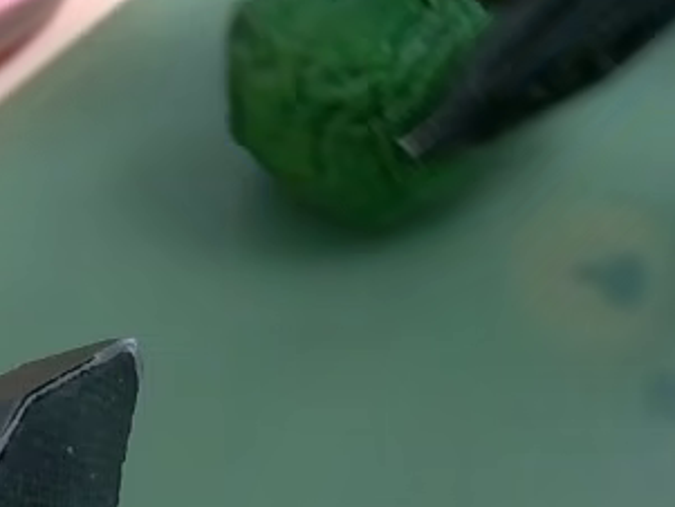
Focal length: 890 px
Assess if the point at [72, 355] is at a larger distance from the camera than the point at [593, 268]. nope
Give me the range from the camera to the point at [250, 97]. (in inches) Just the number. 7
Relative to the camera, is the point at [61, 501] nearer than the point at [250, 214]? yep
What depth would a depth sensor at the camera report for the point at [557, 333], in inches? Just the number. 7
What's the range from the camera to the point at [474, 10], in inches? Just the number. 7
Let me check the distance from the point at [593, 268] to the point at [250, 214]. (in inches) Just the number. 3
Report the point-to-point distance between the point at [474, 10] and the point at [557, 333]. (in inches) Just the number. 3
